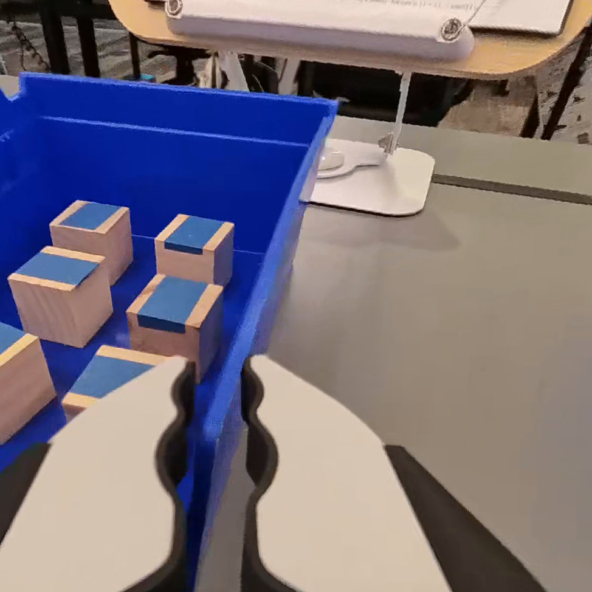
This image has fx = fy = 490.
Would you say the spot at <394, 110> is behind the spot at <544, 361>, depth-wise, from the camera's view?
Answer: yes
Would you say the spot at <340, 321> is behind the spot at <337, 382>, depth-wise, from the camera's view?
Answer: yes
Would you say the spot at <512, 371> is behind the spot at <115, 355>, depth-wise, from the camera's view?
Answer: yes
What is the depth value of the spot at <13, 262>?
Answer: around 31.1 cm
